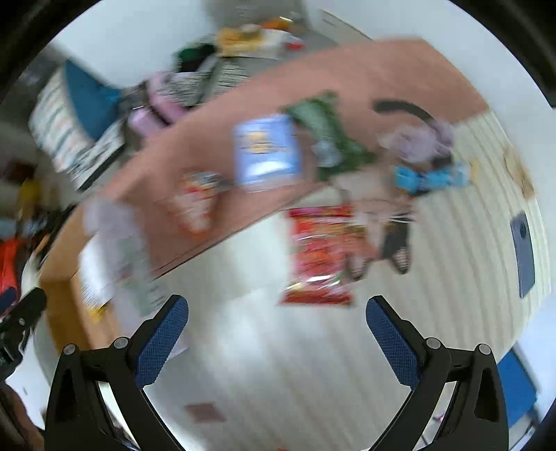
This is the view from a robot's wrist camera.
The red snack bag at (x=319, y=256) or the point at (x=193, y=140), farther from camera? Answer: The point at (x=193, y=140)
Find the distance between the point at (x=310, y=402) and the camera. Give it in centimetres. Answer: Roughly 23.7 centimetres
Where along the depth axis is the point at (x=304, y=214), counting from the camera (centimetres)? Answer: Roughly 24.3 centimetres
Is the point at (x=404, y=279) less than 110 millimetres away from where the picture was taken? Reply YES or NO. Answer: NO
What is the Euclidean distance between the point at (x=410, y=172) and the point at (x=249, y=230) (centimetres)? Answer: Roughly 22.0 centimetres
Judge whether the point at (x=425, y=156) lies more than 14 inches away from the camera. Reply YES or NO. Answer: NO
